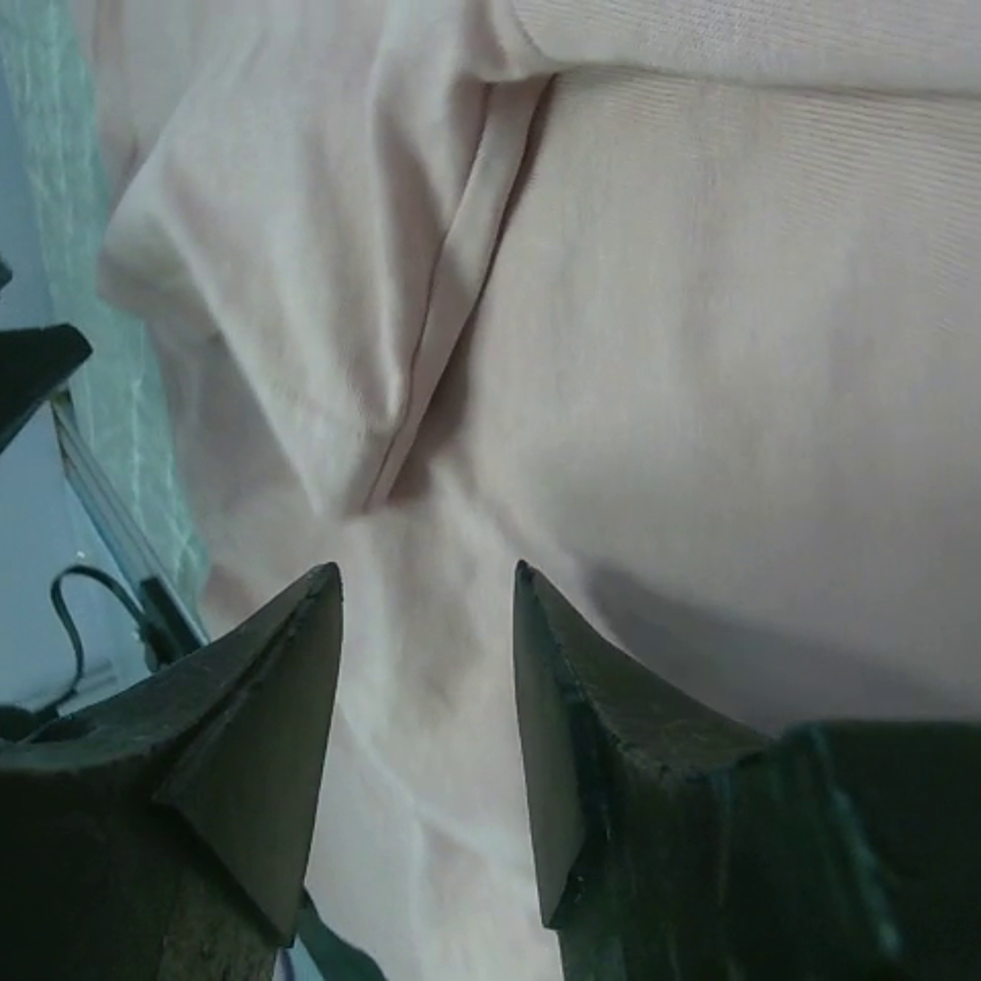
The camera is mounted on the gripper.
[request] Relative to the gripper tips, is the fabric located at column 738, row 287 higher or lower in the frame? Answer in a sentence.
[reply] The fabric located at column 738, row 287 is higher in the frame.
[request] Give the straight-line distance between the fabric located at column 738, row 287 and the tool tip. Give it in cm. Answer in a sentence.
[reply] The gap from the gripper tips to the fabric located at column 738, row 287 is around 7.6 centimetres.
